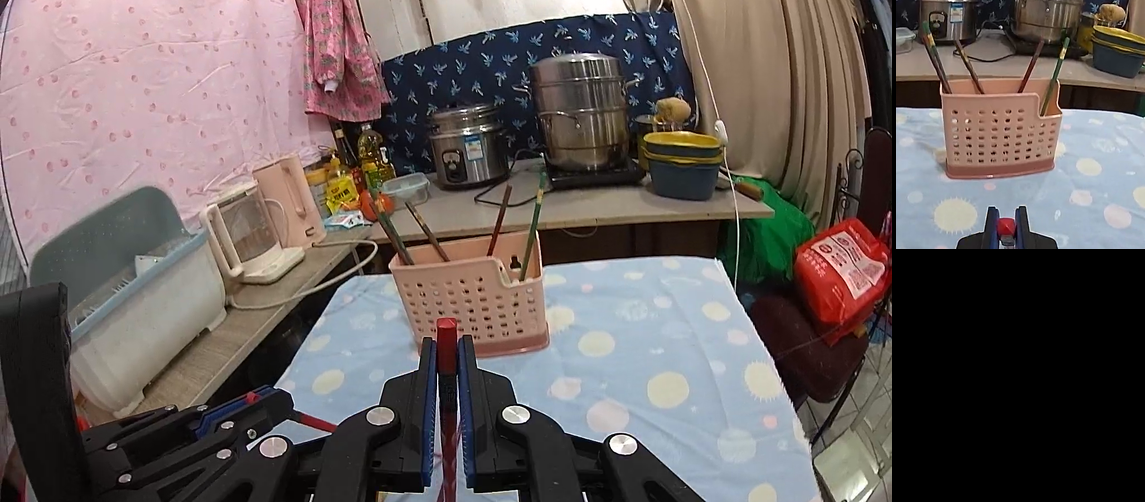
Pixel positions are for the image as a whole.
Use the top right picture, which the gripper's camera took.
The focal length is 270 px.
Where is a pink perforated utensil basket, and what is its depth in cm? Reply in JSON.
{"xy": [1002, 132], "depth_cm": 39.8}
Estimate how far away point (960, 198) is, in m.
0.397
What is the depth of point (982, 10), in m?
1.198
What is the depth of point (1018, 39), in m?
0.959
